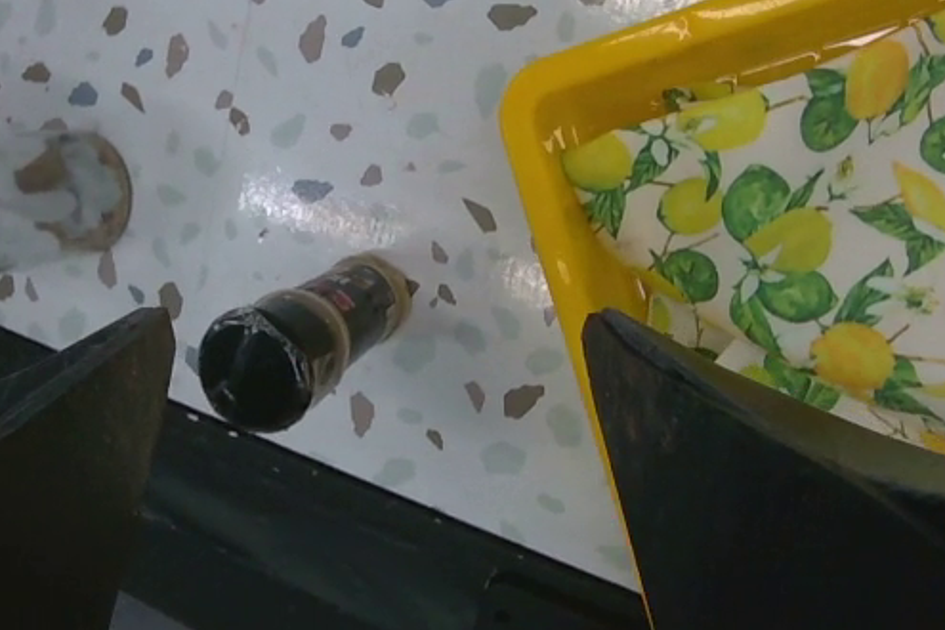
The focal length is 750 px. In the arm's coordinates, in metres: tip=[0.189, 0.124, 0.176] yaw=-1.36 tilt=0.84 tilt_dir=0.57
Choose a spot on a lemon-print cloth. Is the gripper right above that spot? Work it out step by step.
Lemon-print cloth: pixel (800, 209)
Where the gripper would land: (531, 225)
Offset right in the picture ≈ 0.092 m
Offset up in the picture ≈ 0.013 m
Picture right, in the arm's axes = (cos(yaw), sin(yaw)) = (cos(-1.36), sin(-1.36)) = (0.209, -0.978)
Picture up, in the arm's axes = (-sin(yaw), cos(yaw)) = (0.978, 0.209)
Move = offset right × picture right + offset up × picture up = 0.092 × (0.209, -0.978) + 0.013 × (0.978, 0.209) = (0.032, -0.087) m
New position = tip + move = (0.189, 0.124) + (0.032, -0.087) = (0.221, 0.037) m
Length of the move = √(0.032² + (-0.087)²) = 0.093 m
Lined up (within 0.02 m)? 0.093 ≥ 0.02, so no
